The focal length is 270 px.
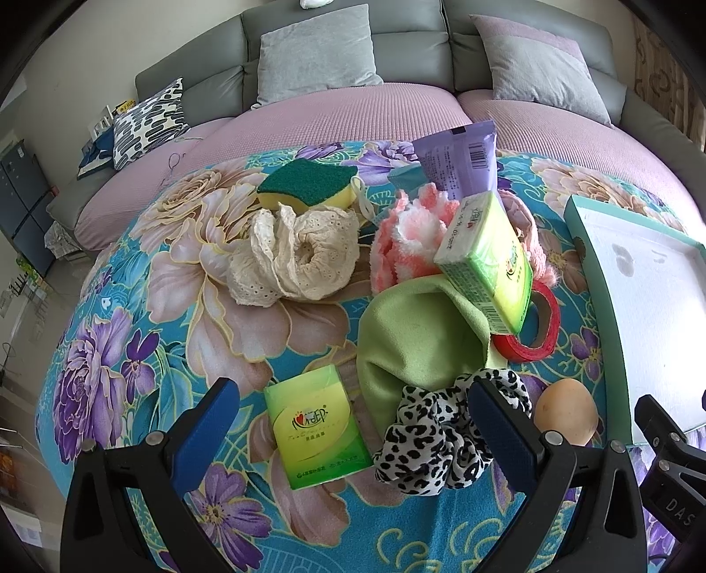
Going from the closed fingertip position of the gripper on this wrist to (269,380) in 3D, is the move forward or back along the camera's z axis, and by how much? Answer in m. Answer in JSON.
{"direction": "forward", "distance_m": 0.042}

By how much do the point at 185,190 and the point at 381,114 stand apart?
38.0cm

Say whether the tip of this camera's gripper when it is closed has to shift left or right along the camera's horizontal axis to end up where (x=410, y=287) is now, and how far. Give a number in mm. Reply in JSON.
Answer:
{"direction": "right", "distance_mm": 28}

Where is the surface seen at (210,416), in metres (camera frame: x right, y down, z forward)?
(-0.049, 0.039, 0.080)

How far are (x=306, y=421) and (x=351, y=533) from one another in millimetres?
72

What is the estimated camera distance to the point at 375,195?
261mm

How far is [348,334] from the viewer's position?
0.18 meters

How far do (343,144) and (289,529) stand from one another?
0.44m

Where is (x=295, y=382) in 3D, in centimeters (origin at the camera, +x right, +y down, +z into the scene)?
(-3.2, 4.4, 14.6)

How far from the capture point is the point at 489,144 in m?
0.13

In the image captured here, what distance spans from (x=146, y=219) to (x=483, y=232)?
466 mm

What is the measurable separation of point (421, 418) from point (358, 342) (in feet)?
0.19

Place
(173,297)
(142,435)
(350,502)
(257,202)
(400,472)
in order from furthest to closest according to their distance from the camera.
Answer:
(257,202)
(173,297)
(142,435)
(350,502)
(400,472)

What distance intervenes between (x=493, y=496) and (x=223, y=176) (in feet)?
1.57

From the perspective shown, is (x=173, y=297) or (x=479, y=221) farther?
(x=173, y=297)

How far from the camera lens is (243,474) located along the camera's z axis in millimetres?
134

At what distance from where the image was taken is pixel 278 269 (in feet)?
0.58

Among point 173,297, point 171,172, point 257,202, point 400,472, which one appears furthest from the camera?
point 171,172

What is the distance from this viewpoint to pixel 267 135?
44.4 centimetres

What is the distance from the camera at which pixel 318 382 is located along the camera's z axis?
0.14 meters

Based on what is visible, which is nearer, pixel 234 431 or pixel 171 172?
pixel 234 431

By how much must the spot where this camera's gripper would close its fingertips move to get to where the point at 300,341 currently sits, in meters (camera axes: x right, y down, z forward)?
(-0.035, -0.008, 0.054)

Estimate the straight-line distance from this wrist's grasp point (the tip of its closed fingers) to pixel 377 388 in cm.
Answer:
1.7

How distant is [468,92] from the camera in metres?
0.61

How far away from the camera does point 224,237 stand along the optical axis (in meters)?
0.26

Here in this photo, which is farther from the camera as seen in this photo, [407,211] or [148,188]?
[148,188]

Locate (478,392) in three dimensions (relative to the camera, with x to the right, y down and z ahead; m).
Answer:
(0.051, 0.036, 0.095)
